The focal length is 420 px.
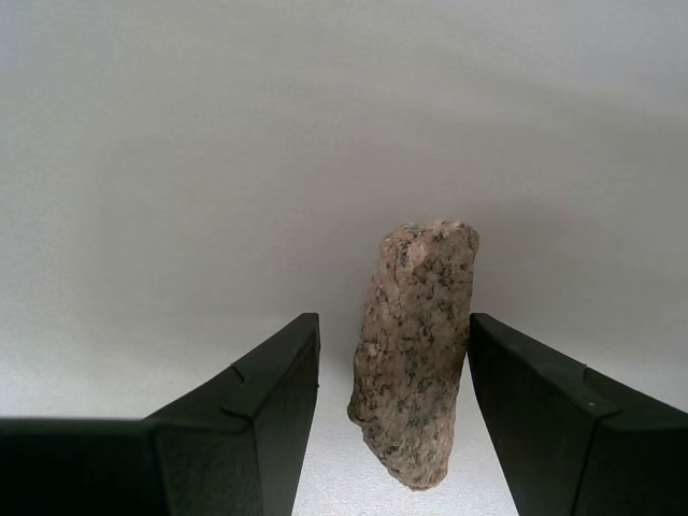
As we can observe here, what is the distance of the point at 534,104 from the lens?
4.96 inches

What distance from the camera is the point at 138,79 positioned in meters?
0.12

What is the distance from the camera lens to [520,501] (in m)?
0.08

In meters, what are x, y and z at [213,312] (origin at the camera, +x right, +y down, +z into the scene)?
(-0.040, 0.015, 0.121)

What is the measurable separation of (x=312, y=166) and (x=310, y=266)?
2.9 centimetres

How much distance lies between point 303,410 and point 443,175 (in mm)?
77

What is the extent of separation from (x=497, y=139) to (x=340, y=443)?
101 mm

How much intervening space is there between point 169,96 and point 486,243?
10.1 cm

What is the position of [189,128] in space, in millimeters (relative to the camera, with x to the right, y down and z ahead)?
(-47, -38, 121)

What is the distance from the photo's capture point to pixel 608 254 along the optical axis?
4.95 inches

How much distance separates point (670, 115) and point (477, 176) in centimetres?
6.3

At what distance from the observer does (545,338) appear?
4.92 inches

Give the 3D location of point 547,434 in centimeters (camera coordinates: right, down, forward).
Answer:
(3.2, 2.9, 6.9)

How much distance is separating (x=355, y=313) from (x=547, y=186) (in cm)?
6.8

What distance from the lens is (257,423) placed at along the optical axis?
0.06m

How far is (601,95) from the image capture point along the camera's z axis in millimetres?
127

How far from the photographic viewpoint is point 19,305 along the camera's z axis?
0.389 ft

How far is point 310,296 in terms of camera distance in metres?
0.12
